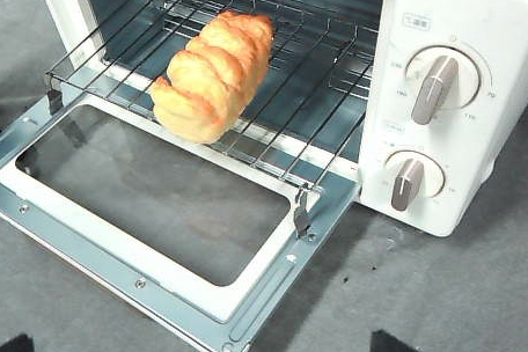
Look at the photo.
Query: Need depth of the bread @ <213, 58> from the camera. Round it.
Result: 0.35 metres from the camera.
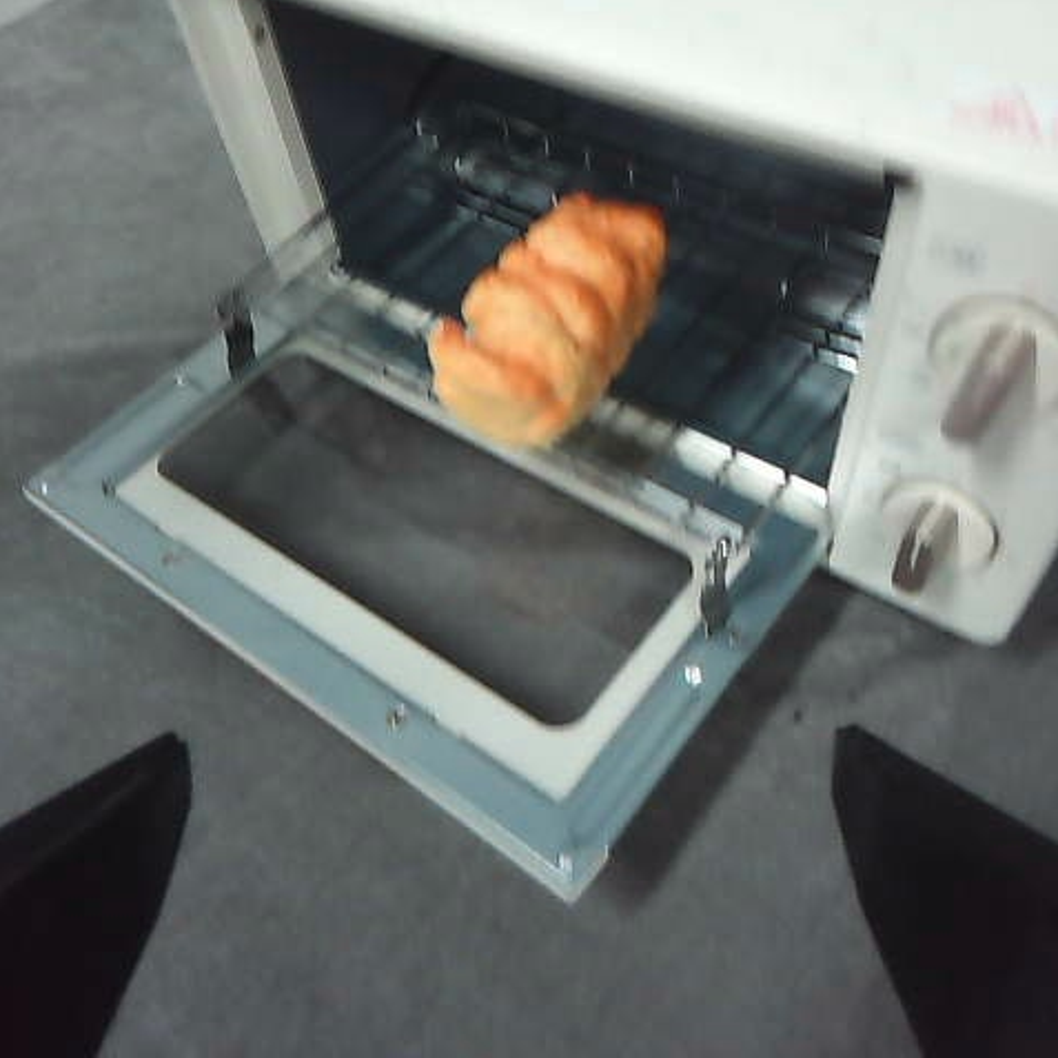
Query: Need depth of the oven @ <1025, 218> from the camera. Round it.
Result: 0.23 metres from the camera.
